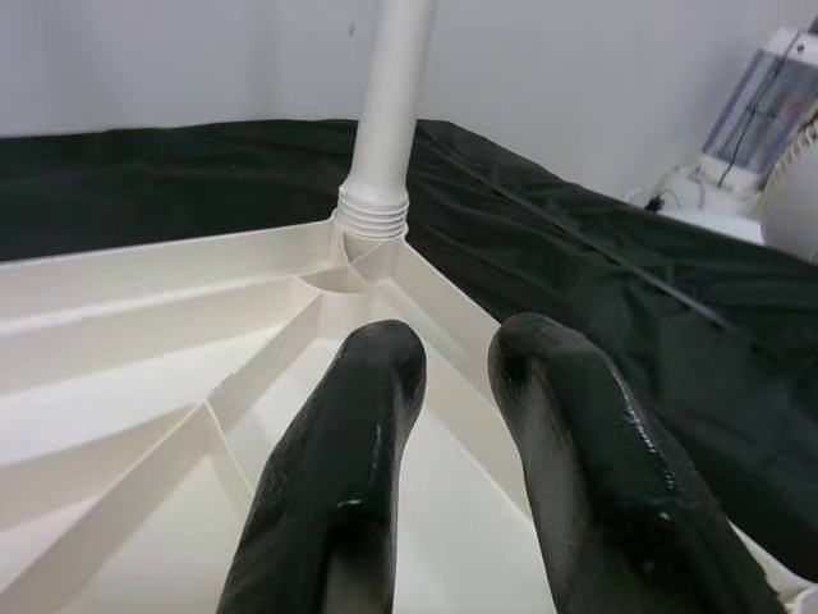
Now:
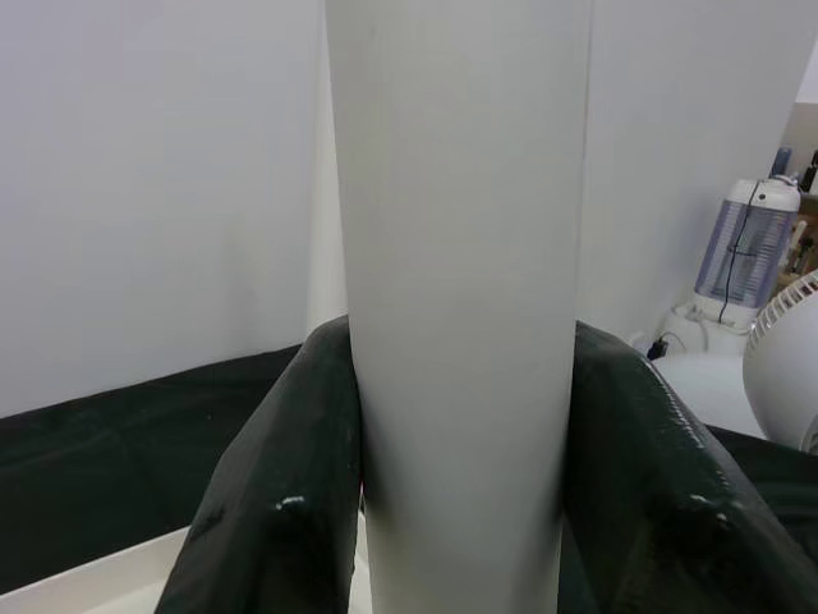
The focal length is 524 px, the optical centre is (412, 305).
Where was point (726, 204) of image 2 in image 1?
[759, 54]
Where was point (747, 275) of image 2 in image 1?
[759, 137]
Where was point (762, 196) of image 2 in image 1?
[801, 47]
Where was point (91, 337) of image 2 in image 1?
[115, 53]
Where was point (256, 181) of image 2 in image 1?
out of view
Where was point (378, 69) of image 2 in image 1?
out of view
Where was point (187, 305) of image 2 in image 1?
[217, 40]
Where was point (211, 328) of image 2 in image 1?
[240, 75]
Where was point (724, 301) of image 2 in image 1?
[728, 164]
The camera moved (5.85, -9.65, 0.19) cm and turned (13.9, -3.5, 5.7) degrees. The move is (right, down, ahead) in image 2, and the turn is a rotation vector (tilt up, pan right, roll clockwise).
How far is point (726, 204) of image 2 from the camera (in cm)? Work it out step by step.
Same point in image 1: (759, 54)
Lens distortion: small
Corrected for the turn = (759, 54) rotated by (-13.9, 3.5, -5.7) degrees = (754, 158)
Disparity in y = 158 - 204 = -46 px
Pixels from centre = 158 - 305 = -147 px
Depth = (focal length * move down - pixels from centre * move ahead) / disparity = (524 * (-9.65) - (-147) * 0.19) / (-46) = (-5056.6 - (-27.93)) / (-46) = -5028.67 / (-46) = 109.3 cm
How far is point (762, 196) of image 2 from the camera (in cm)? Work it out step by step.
Same point in image 1: (801, 47)
Lens distortion: small
Corrected for the turn = (801, 47) rotated by (-13.9, 3.5, -5.7) degrees = (793, 147)
Disparity in y = 147 - 196 = -49 px
Pixels from centre = 147 - 305 = -158 px
Depth = (focal length * move down - pixels from centre * move ahead) / disparity = (524 * (-9.65) - (-158) * 0.19) / (-49) = (-5056.6 - (-30.02)) / (-49) = -5026.58 / (-49) = 102.6 cm
